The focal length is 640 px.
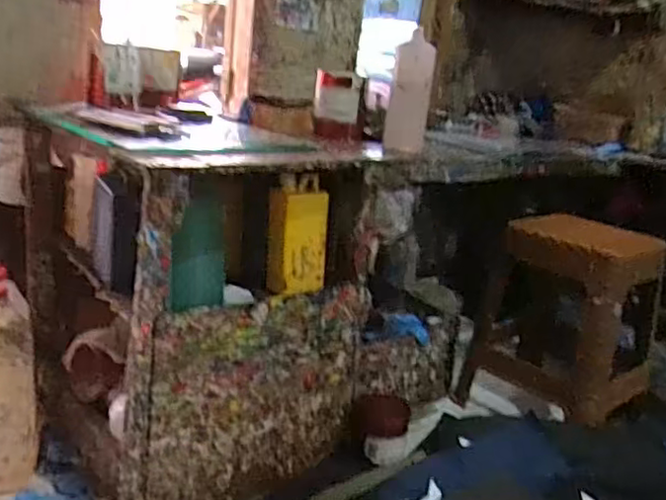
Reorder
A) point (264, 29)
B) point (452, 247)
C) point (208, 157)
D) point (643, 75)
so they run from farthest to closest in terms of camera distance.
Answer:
1. point (452, 247)
2. point (643, 75)
3. point (264, 29)
4. point (208, 157)

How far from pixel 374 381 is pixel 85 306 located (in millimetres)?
635

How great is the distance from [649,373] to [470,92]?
999 millimetres

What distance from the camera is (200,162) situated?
89.4cm

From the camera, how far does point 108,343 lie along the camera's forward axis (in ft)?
4.22

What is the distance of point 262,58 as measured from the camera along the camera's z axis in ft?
5.29

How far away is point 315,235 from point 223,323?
241mm

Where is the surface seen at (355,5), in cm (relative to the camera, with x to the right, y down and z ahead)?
(6.1, -67.1, 175.4)

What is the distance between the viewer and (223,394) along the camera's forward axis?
3.346 ft

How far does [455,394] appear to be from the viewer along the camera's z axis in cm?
148.6

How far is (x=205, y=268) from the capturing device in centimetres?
103.2

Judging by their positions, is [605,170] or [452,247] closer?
[605,170]

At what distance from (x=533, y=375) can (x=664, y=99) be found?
34.65 inches

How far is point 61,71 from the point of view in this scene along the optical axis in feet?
4.44

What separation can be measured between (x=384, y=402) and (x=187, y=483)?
1.277 feet

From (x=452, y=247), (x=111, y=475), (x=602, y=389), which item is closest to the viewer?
(x=111, y=475)

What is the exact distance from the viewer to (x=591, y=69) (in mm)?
1866

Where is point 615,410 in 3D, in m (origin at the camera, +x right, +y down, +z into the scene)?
(0.570, 0.324, 1.290)

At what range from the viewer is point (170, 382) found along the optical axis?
3.152 ft

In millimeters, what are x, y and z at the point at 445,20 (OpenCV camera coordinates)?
(345, -707, 1967)

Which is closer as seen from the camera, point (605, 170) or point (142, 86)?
point (142, 86)

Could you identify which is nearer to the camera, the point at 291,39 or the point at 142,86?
the point at 142,86

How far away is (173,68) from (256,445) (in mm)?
782
